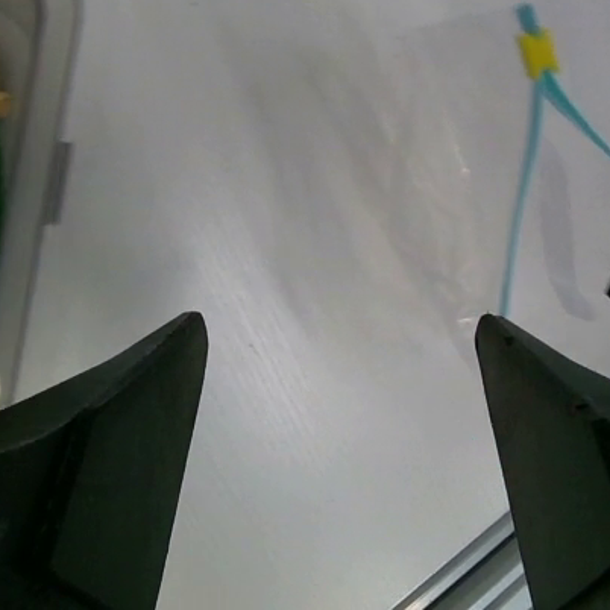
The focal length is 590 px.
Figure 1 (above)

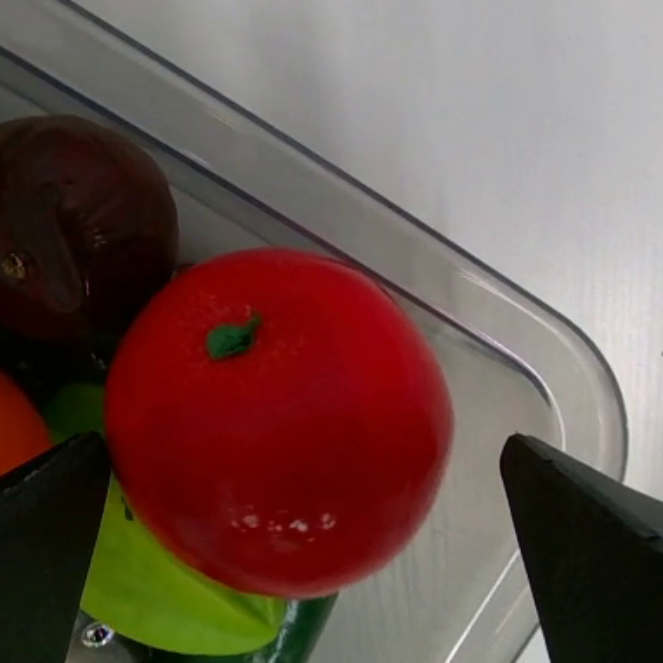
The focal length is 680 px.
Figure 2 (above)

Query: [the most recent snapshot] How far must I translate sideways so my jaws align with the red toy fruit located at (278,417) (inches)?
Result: left by 0.2 in
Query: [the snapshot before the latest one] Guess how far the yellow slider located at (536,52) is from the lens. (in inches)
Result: 17.4 in
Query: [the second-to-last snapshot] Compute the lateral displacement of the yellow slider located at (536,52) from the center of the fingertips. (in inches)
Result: right by 5.4 in
